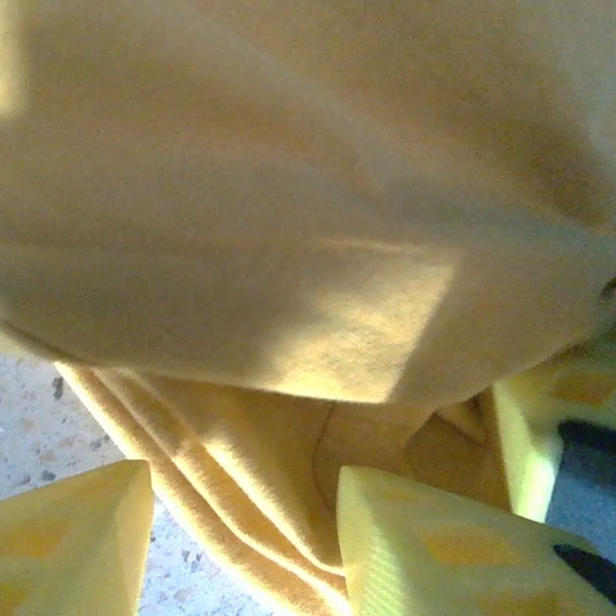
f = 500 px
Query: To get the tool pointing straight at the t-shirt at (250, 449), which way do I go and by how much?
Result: 0.0 in right, 0.2 in up
